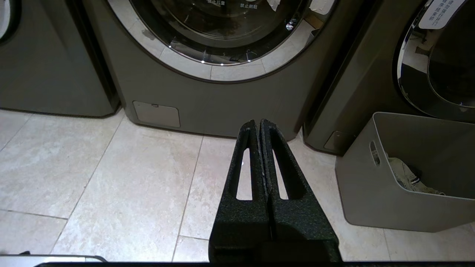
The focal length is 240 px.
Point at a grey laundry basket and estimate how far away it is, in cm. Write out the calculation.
Location: (431, 142)
Edge pixels: (402, 229), (412, 115)
Size in the image = √((412 - 402)² + (229 - 115)²) = 114 px
True size ≈ 37.4 cm
Depth = focal length · true size / size in the image = 240 · 37.4 / 114 = 78.7 cm
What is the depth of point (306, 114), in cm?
89.7
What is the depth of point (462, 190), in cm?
79.6
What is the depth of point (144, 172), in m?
0.869
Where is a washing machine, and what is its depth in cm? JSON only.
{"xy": [406, 74], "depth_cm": 66.2}
